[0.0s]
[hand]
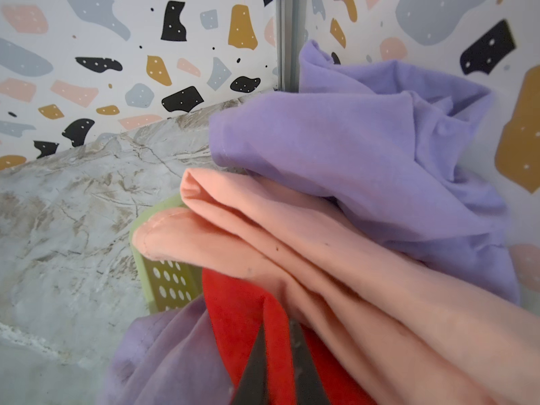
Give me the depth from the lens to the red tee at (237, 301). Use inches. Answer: Its depth is about 4.0 in.
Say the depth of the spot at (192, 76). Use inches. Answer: 12.8 in or so.
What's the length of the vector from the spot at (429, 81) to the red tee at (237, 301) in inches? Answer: Around 7.1 in, point to point.
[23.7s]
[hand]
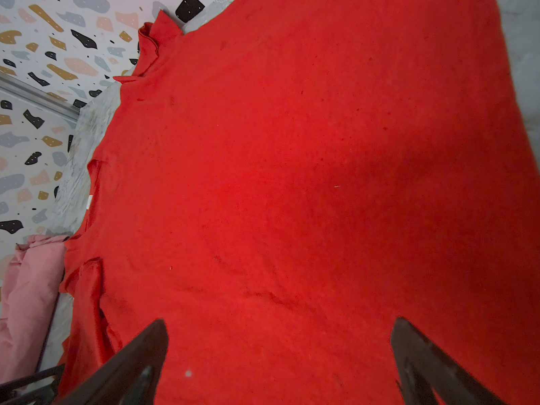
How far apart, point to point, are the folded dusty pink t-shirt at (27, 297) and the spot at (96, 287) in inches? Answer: ~8.5 in
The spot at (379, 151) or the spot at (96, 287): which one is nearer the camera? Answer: It looks like the spot at (379, 151) is nearer.
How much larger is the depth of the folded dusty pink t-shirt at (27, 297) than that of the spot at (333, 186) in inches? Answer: 10.2 in more distance.
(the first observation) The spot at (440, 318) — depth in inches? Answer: The camera is 3.2 in from the spot at (440, 318).
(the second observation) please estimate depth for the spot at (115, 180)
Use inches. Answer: Maybe 16.4 in.
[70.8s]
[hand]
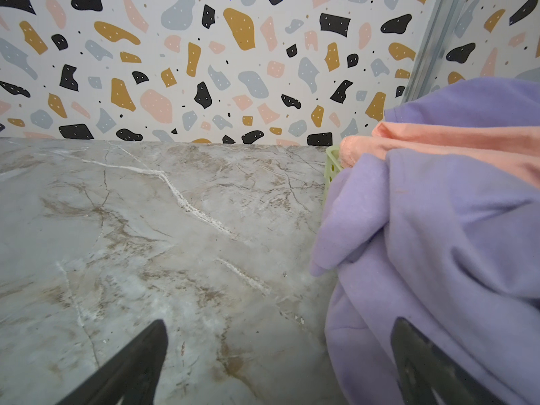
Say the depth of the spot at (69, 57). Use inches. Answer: Roughly 15.7 in from the viewpoint.
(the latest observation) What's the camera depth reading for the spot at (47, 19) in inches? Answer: Close to 14.6 in.
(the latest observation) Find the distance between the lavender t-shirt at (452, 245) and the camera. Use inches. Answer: Maybe 3.5 in.
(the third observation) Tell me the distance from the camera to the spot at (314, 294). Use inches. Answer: Roughly 8.5 in.
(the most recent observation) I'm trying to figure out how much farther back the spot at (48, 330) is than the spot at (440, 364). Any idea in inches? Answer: Just about 4.8 in.
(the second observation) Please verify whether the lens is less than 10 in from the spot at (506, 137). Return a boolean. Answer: true
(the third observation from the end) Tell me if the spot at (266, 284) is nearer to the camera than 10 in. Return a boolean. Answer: true
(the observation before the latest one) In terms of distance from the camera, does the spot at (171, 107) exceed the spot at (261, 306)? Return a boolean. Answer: true
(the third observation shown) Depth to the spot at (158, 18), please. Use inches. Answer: Depth: 14.6 in.
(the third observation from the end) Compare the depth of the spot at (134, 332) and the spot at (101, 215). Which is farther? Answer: The spot at (101, 215) is deeper.
